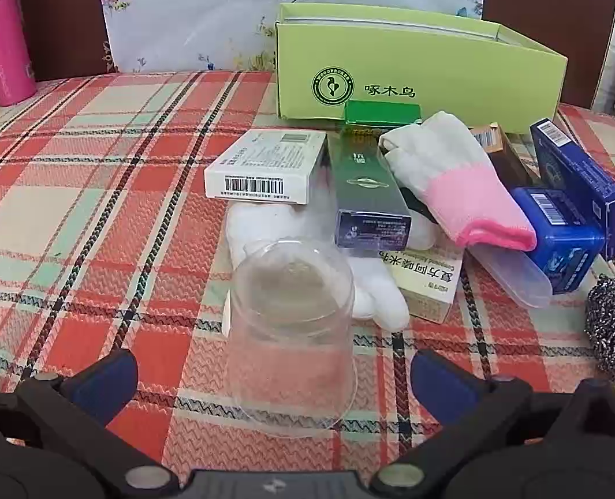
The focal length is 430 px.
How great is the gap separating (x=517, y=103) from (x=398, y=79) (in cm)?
12.7

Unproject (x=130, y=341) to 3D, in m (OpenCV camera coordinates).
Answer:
(-0.098, 0.051, 0.220)

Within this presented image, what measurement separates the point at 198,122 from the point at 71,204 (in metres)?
0.149

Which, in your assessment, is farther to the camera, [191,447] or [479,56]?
[479,56]

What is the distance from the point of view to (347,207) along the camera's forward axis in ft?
0.726

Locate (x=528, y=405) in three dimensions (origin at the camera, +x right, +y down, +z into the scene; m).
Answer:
(0.050, 0.034, 0.082)

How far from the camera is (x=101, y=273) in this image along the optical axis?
0.256 meters

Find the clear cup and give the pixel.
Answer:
(291,336)

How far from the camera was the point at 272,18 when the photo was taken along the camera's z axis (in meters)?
0.471

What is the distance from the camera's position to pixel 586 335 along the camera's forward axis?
0.236 meters

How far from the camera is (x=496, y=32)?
0.452m

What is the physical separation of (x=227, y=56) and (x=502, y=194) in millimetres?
406

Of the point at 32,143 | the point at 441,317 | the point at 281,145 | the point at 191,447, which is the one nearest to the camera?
the point at 191,447

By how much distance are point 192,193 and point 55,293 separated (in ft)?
0.423

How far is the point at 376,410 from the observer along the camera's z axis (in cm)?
20.0

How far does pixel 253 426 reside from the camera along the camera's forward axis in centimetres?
19.1

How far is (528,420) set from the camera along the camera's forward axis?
81 millimetres

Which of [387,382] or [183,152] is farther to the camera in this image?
[183,152]
